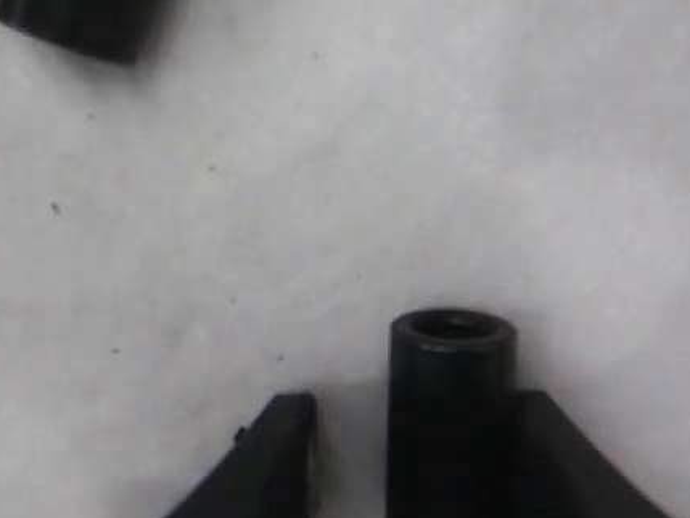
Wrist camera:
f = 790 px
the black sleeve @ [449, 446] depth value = 0.106 metres
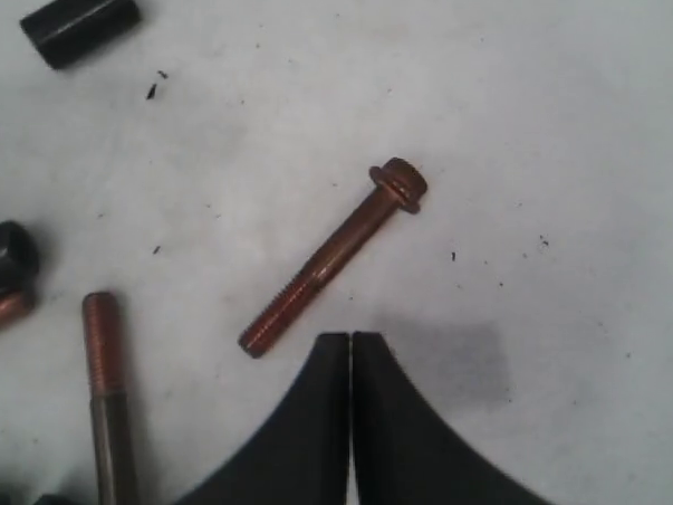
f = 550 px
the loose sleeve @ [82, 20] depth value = 0.174 metres
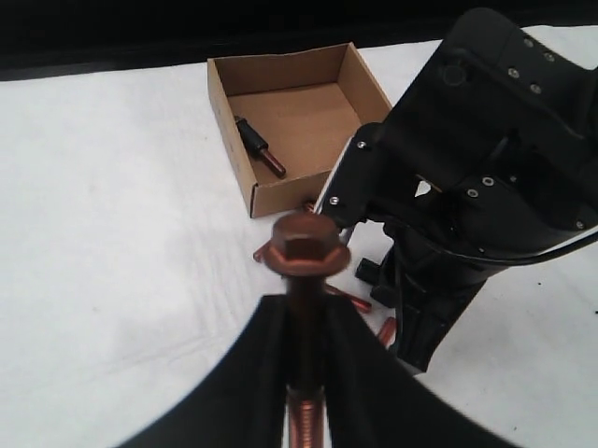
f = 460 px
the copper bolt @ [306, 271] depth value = 0.098 metres
